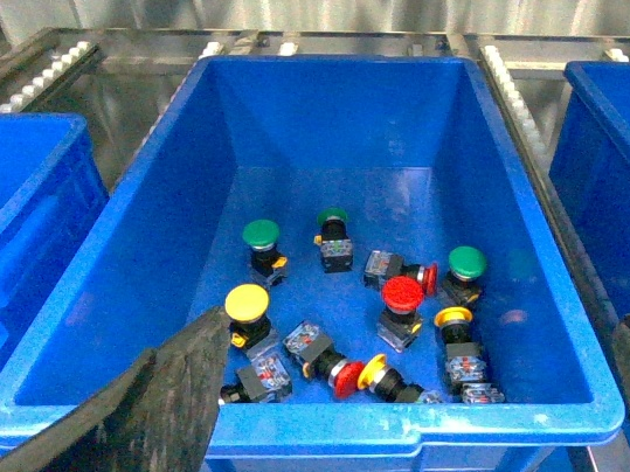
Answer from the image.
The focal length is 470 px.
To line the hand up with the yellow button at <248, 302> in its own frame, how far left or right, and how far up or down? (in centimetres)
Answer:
Left: 12.2cm; down: 20.7cm
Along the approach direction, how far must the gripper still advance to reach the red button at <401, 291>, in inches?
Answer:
10.9in
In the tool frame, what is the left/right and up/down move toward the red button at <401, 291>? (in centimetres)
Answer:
Right: 1.9cm; down: 21.2cm
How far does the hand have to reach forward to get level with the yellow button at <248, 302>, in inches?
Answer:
10.0in
